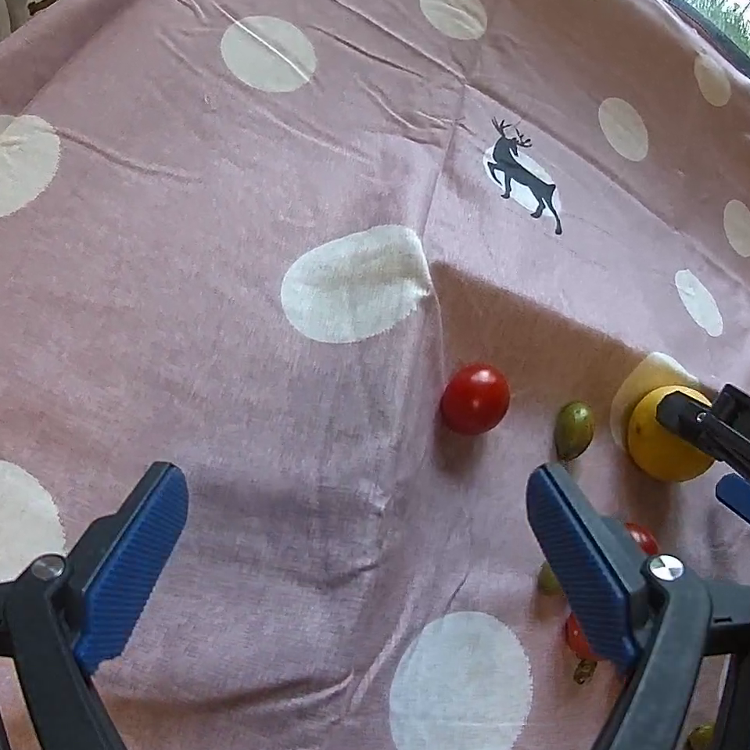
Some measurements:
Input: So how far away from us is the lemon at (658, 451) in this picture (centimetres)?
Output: 20.1 centimeters
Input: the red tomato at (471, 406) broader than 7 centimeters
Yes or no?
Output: no
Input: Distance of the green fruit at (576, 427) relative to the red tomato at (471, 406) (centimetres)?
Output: 6.1 centimeters
